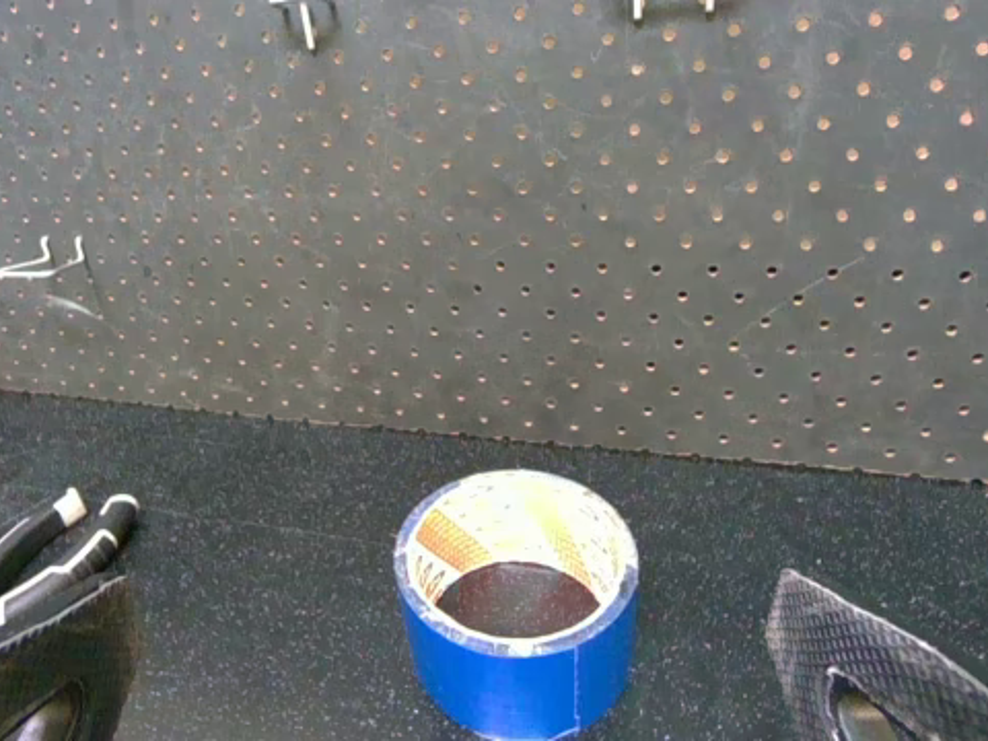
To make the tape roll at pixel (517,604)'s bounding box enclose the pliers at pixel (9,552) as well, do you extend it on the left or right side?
Left
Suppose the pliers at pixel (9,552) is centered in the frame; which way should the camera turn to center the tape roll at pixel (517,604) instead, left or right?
Right
